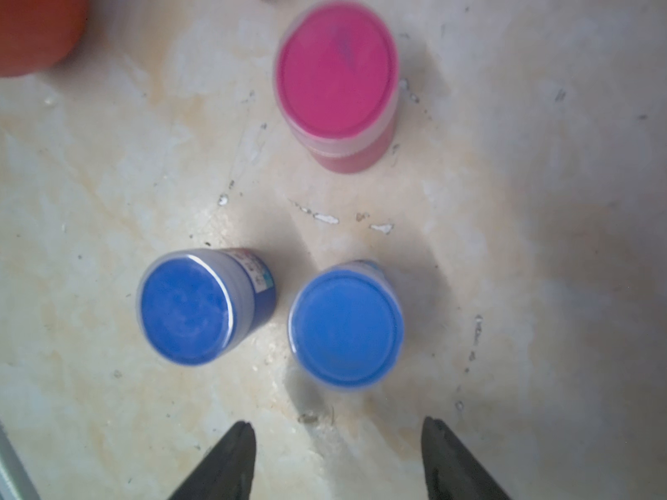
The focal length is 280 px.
**Question:** Depth comparison between point column 503, row 278 and point column 372, row 103: which is farther?
Options: point column 503, row 278 | point column 372, row 103
**Answer:** point column 503, row 278

**Question:** Depth comparison between point column 96, row 371 and point column 417, row 328: which is farther?
Options: point column 96, row 371 | point column 417, row 328
**Answer:** point column 96, row 371

**Question:** Give me the range from the camera to point column 73, row 22.
Options: 1.4 inches | 2.0 inches | 4.2 inches | 2.9 inches
**Answer:** 4.2 inches

